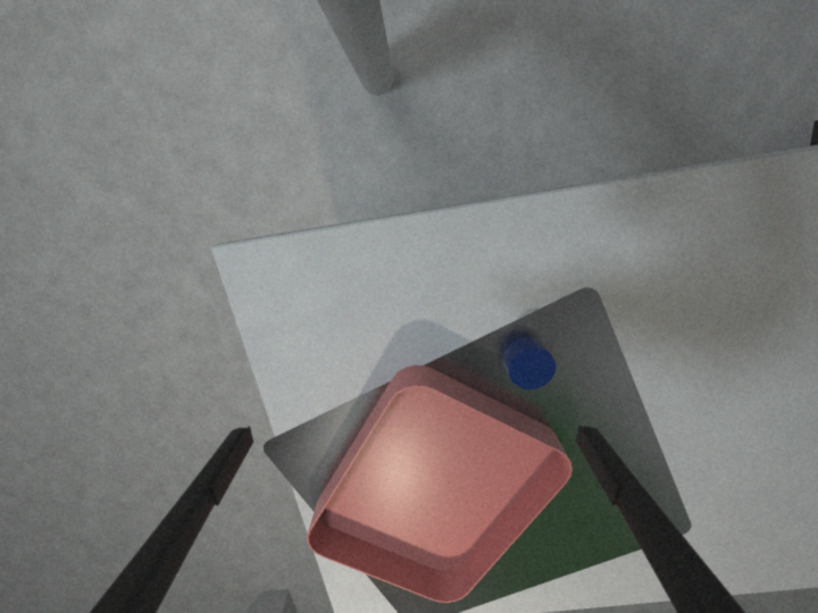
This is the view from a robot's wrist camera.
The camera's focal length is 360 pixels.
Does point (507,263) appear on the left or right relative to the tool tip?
Right, judging by the image.
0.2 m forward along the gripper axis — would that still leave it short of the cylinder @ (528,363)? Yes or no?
Yes
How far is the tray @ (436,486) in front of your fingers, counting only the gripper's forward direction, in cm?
Roughly 25.1 cm ahead of the tips.
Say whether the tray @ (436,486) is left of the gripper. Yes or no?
No
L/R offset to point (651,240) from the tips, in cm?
About 23.4 cm right, I think.
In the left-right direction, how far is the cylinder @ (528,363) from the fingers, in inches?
4.7 in right to line up with the cylinder @ (528,363).
